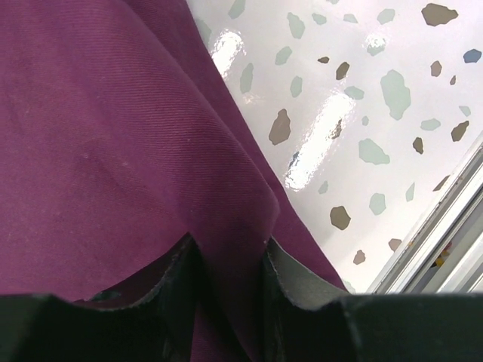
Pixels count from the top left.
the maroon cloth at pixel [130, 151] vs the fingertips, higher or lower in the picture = higher
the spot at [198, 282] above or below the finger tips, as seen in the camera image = below
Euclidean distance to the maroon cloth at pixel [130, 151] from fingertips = 2.4 inches
